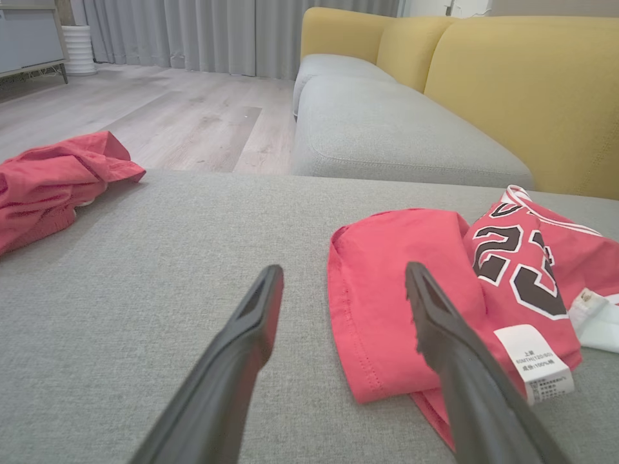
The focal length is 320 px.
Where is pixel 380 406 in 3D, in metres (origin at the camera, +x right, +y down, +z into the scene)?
(0.043, 0.107, 0.184)

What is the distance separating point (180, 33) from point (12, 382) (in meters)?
3.979

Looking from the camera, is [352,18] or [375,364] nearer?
[375,364]

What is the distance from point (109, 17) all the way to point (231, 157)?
117.71 inches

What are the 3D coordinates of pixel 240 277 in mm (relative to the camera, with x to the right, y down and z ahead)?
(-57, 38, 266)

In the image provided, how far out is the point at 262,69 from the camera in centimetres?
355.4

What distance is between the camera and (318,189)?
0.423 meters

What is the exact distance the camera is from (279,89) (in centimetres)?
304.4

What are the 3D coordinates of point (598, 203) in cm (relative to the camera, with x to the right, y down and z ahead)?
(49.1, -5.1, 48.0)

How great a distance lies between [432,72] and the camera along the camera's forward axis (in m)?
1.481

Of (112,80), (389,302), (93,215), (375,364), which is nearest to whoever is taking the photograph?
(375,364)

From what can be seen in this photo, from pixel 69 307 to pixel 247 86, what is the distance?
317.2 cm

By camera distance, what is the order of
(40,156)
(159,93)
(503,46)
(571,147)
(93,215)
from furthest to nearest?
(159,93) → (503,46) → (571,147) → (93,215) → (40,156)

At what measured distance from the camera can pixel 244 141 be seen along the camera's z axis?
172.3 centimetres

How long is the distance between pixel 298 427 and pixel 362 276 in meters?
0.120

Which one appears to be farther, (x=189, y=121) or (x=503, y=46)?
(x=189, y=121)

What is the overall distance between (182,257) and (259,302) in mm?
221

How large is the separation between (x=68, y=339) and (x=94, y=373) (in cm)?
3.7

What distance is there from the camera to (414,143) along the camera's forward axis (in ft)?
2.359

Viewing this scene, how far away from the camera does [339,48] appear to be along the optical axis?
2.625m

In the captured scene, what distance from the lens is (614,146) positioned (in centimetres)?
58.1

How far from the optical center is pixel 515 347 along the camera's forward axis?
166 millimetres

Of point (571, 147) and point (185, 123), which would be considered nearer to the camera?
point (571, 147)
